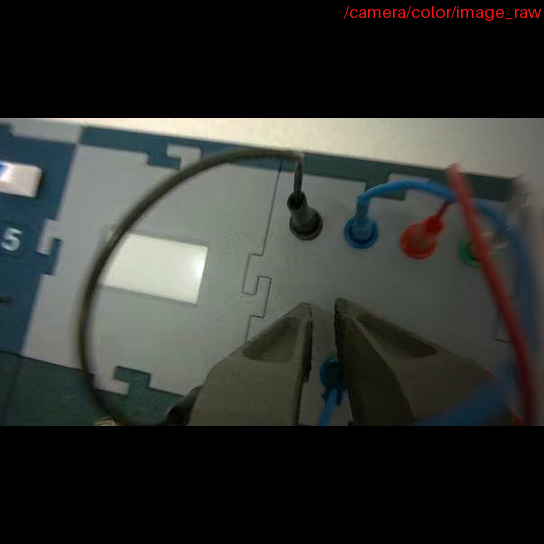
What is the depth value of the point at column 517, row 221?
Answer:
145 mm
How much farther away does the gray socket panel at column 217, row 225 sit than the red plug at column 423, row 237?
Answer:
34 mm
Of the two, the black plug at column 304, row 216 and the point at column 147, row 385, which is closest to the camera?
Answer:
the black plug at column 304, row 216
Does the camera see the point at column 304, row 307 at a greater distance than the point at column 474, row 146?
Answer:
no
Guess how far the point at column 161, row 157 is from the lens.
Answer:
175 mm
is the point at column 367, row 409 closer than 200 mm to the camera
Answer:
yes
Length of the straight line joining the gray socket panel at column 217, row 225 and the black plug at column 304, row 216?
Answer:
46 mm
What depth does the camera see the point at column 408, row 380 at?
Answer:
78 mm
